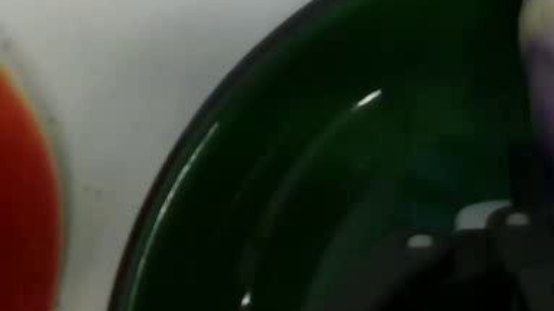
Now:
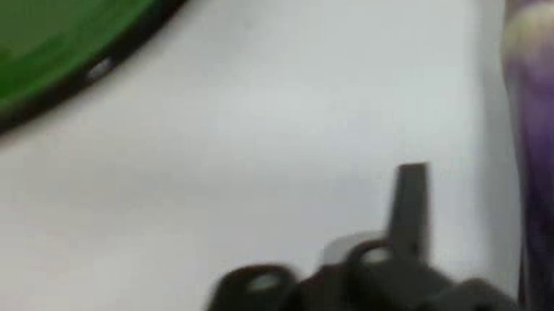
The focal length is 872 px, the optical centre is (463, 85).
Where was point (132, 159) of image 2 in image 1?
out of view
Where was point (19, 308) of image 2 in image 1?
out of view
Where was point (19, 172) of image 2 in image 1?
out of view
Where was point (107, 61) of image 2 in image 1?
out of view
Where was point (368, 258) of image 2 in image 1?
on the gripper
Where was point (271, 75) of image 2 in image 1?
out of view
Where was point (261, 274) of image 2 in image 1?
on the gripper
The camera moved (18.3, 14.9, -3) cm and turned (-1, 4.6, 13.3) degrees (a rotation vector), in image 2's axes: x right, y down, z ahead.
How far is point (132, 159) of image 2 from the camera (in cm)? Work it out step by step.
In image 1: out of view, so can't triangulate
Depth: about 21.8 cm
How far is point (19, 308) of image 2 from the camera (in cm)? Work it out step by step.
In image 1: out of view, so can't triangulate
Depth: about 21.1 cm
